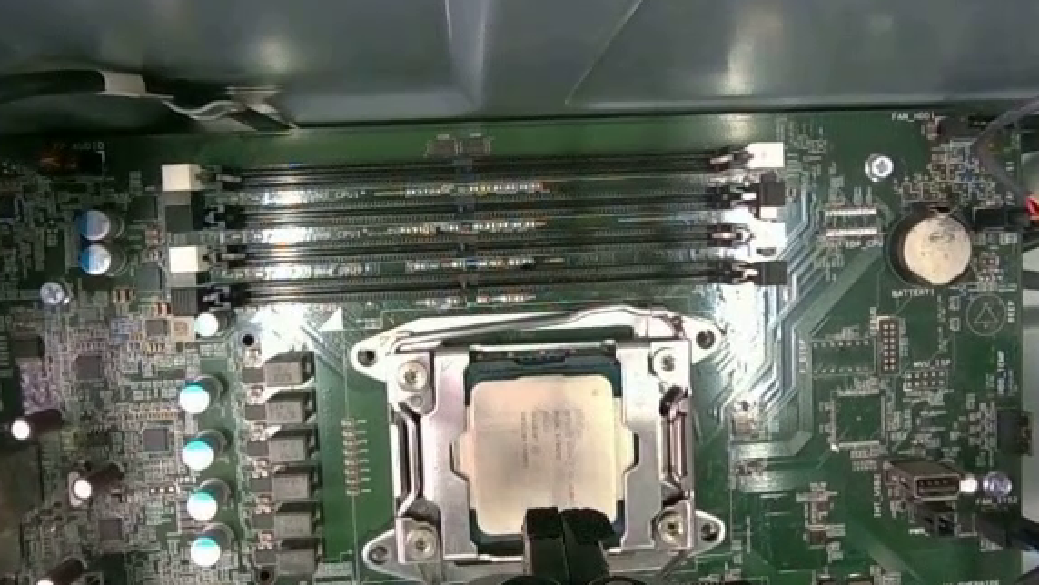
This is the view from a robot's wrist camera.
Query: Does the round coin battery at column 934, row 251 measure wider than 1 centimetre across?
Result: Yes
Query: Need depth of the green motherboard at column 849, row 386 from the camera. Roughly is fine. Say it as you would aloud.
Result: Twenty-one centimetres
